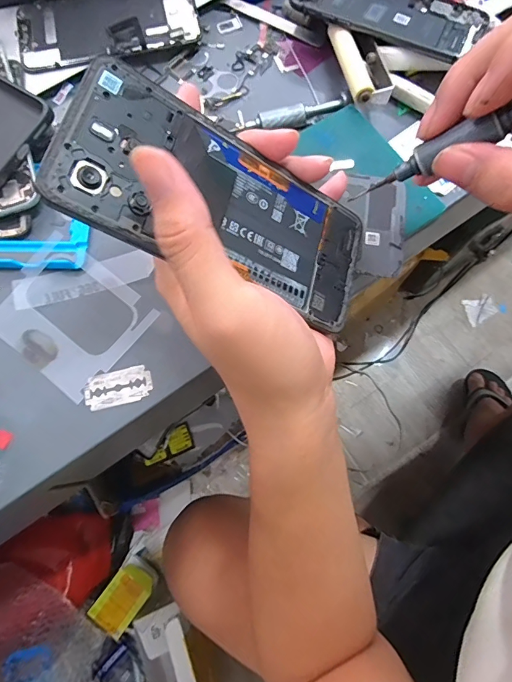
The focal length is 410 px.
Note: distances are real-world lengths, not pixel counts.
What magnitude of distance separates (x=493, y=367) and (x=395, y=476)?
0.36 m

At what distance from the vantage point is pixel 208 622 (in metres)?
0.38

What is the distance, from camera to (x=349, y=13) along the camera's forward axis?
30.4 centimetres

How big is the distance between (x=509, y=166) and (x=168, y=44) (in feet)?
0.94

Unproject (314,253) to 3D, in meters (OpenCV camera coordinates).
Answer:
(0.032, -0.048, 0.223)

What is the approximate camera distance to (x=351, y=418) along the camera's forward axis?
96.2cm

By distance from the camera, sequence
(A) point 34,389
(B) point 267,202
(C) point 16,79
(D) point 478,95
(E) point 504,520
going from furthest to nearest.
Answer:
(E) point 504,520, (C) point 16,79, (A) point 34,389, (B) point 267,202, (D) point 478,95

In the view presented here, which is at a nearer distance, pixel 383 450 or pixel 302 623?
pixel 302 623

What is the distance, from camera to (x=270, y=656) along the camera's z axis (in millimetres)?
291

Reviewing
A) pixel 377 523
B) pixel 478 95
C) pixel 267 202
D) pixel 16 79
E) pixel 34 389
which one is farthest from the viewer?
pixel 377 523

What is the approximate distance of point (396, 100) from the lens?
1.032 ft

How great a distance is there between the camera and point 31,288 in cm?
27.4

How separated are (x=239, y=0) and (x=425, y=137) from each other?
0.879ft

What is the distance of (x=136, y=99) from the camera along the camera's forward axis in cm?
17.7

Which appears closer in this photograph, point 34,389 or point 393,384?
point 34,389

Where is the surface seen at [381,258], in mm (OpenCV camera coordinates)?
(82, -55, 266)

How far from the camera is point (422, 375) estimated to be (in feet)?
3.25

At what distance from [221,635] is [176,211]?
0.39 meters

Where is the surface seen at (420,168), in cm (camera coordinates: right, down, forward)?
(7.7, -8.1, 18.9)

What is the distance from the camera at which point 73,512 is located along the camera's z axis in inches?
32.33

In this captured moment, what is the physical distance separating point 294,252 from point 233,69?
0.21m

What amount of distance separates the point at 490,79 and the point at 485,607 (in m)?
0.34

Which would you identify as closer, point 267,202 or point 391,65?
point 267,202
